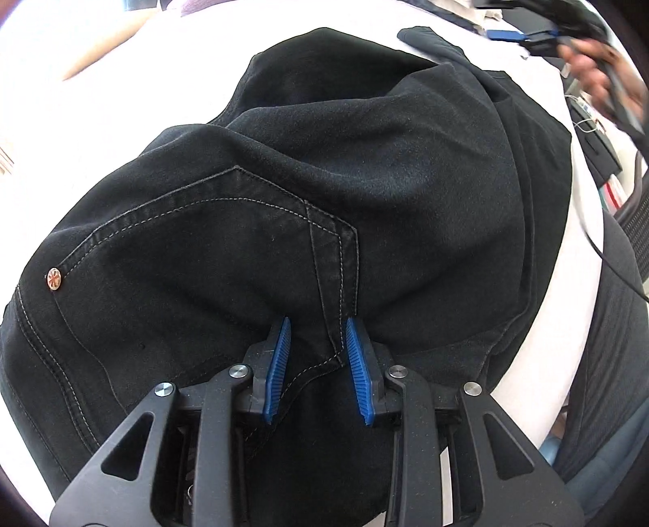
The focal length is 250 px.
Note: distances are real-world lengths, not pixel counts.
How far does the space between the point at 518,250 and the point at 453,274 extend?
0.196 feet

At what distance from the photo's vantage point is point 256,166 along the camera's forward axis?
0.102 m

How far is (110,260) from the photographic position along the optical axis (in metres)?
0.082

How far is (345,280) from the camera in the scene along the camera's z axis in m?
0.119

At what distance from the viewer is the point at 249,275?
0.361 ft

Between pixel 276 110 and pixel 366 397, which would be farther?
pixel 276 110

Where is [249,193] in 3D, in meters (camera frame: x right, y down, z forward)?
(-0.031, -0.030, 0.104)

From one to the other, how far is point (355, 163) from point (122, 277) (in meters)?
0.123

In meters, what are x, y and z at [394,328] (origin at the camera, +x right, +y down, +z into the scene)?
(0.039, 0.035, 0.128)

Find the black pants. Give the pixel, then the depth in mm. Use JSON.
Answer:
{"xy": [324, 202], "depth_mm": 110}

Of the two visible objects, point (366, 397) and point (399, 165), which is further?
point (399, 165)

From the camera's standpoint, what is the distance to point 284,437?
11.1 centimetres

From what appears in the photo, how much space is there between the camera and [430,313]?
12.8 cm

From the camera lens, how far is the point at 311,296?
11.9 centimetres

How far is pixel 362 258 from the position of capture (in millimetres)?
118

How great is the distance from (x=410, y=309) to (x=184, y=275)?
114 millimetres
